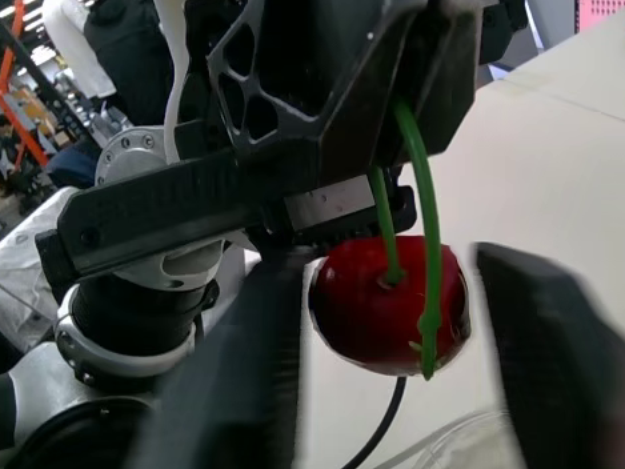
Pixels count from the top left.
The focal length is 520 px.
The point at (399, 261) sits 89 mm from the camera.
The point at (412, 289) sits 87 mm from the camera.
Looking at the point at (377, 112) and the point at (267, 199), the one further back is the point at (267, 199).
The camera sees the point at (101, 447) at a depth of 267 mm.
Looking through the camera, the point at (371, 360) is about 92 mm away.
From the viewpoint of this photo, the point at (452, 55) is 64 mm away.
